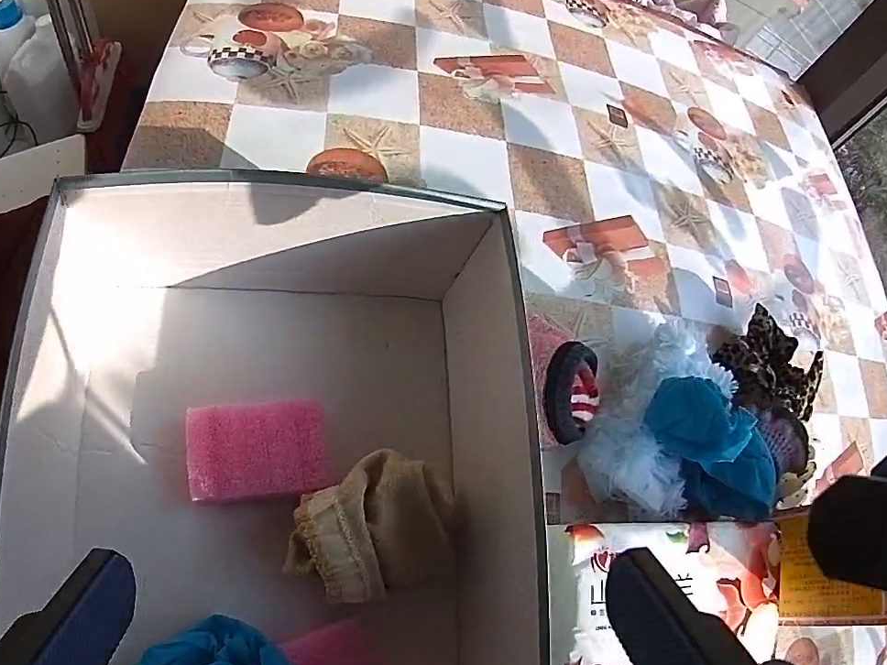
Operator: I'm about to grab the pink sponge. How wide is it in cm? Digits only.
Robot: 5
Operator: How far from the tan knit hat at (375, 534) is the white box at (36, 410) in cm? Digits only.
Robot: 15
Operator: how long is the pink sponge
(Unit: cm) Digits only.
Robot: 7
